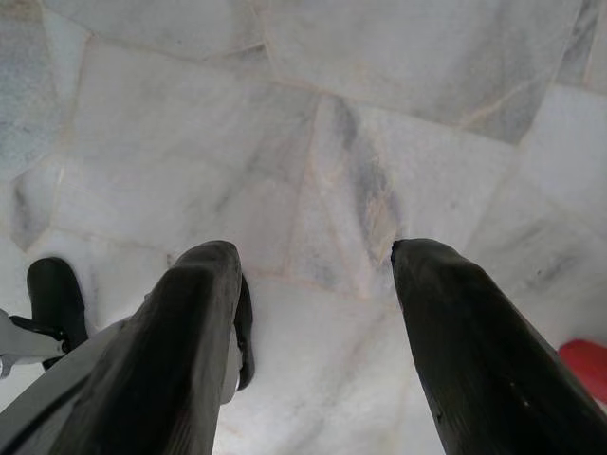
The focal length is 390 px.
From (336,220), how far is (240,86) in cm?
27.2

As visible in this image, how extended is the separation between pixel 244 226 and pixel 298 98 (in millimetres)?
231

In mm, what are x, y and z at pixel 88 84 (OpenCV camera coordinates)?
(-345, -226, 616)

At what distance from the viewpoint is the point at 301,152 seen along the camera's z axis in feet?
2.10

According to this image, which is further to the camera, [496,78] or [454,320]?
[496,78]

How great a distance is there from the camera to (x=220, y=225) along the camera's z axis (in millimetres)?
637

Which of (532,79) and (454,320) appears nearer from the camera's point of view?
(454,320)

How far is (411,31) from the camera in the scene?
2.132 feet

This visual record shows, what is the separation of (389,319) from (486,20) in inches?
21.46

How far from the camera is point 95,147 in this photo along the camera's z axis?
2.034 feet

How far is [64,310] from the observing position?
595 millimetres

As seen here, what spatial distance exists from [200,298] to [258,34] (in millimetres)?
649

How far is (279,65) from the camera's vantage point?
63.3 centimetres

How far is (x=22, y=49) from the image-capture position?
1.989ft

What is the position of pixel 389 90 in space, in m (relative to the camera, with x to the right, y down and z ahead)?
(0.148, -0.228, 0.649)

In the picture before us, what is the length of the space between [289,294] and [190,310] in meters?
0.59

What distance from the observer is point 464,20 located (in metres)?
0.66

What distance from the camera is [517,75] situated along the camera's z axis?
66.5 centimetres

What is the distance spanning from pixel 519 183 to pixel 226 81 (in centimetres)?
53.2

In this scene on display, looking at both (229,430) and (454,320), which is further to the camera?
(229,430)

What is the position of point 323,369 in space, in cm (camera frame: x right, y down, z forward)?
(3.6, 24.5, 65.0)
